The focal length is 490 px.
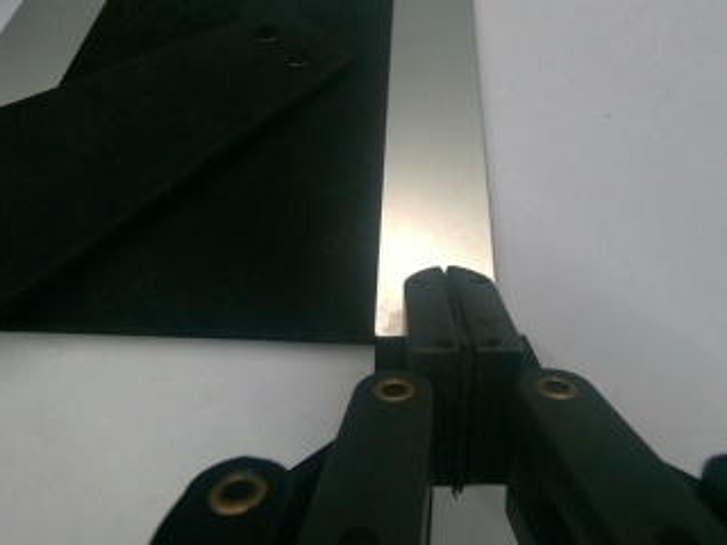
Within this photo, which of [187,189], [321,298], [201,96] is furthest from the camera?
[201,96]

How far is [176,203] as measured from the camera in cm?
11.9

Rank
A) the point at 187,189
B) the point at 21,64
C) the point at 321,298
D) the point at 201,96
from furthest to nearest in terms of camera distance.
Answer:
the point at 21,64, the point at 201,96, the point at 187,189, the point at 321,298

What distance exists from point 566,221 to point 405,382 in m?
0.082

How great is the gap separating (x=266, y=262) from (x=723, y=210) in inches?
4.91

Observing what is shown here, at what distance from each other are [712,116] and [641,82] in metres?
0.025

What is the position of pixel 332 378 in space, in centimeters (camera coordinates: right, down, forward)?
(-0.6, 2.2, 10.4)

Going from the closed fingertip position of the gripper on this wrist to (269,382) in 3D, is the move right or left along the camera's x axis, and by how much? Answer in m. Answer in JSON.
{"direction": "left", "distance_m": 0.038}

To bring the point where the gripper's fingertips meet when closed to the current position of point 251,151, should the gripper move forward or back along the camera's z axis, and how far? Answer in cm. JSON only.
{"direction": "forward", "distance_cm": 2.2}

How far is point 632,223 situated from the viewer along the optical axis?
0.129 metres

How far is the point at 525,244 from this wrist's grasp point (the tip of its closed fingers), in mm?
34

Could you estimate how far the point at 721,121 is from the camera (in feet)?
0.483

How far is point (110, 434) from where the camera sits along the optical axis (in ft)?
0.351

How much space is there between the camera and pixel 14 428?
0.109m

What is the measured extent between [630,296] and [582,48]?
0.097m

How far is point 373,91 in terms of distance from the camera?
15.0 centimetres

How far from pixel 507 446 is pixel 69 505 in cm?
8.6

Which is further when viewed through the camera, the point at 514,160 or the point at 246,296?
the point at 514,160

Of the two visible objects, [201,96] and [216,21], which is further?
[216,21]

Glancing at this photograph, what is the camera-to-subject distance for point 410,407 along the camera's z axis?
0.066 m

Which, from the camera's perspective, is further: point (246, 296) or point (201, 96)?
point (201, 96)

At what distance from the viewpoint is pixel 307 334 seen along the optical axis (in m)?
0.101

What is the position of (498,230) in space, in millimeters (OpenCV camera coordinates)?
(35, -11, 126)

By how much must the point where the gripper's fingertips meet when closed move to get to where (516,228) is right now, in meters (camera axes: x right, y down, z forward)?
(0.024, -0.020, 0.018)

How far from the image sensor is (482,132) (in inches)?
5.64

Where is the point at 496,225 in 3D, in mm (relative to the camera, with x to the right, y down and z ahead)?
(34, -12, 124)

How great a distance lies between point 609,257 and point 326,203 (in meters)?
0.074
